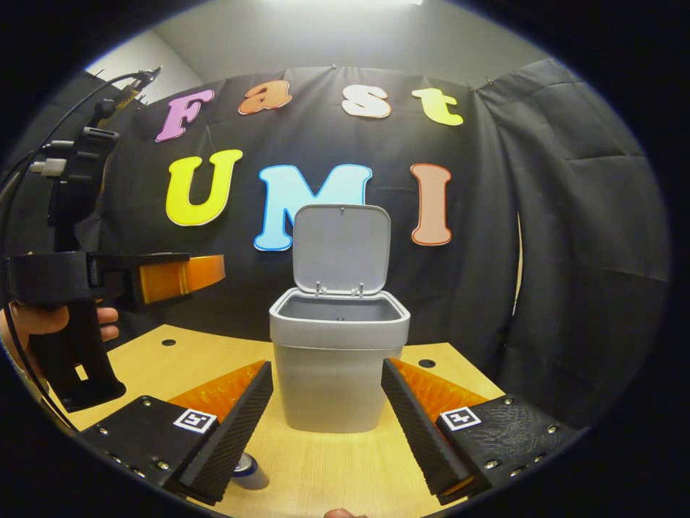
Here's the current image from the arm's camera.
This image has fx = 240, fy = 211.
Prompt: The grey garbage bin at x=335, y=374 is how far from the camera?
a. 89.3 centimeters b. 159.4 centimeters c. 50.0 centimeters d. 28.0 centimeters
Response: d

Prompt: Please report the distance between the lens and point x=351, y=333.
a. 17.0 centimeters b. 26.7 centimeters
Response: b

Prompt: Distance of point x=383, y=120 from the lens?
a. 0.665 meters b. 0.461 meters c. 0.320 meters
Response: a

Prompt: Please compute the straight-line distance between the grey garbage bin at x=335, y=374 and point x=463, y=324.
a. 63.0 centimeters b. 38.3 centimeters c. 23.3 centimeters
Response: a

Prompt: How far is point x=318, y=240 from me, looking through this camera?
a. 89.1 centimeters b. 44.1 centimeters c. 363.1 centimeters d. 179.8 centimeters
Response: b

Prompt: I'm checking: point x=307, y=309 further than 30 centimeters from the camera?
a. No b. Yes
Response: b

